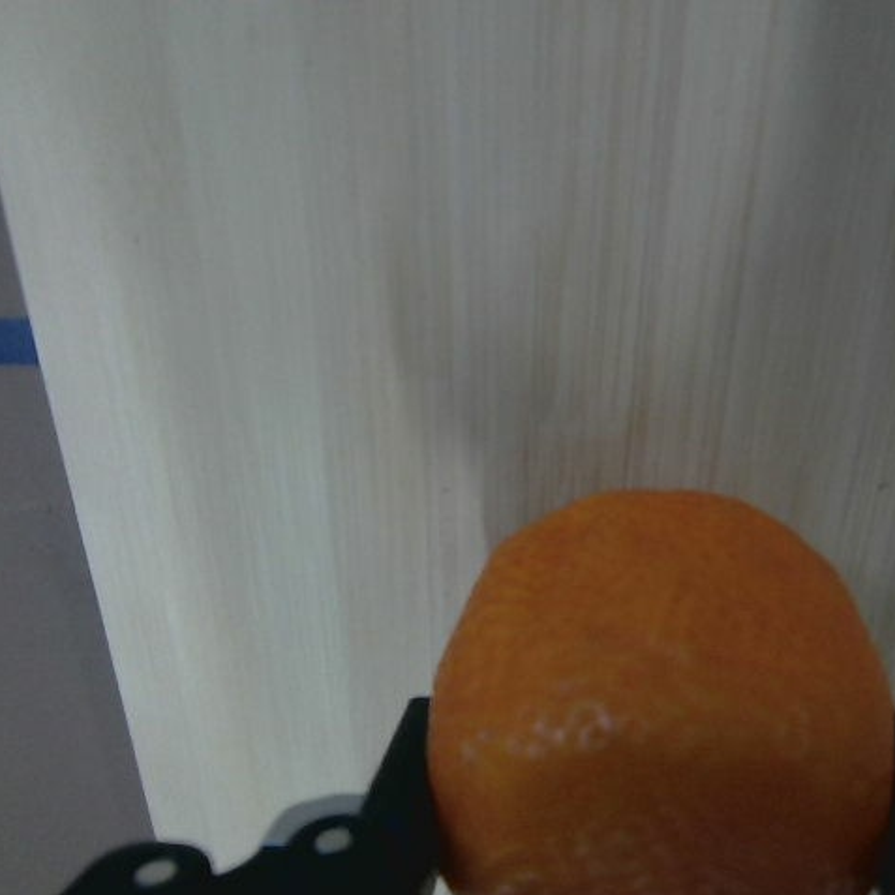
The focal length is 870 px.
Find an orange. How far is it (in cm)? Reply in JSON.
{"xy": [661, 713], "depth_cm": 12.1}
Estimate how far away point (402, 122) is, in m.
0.142
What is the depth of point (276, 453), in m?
0.172
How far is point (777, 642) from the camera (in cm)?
13.1
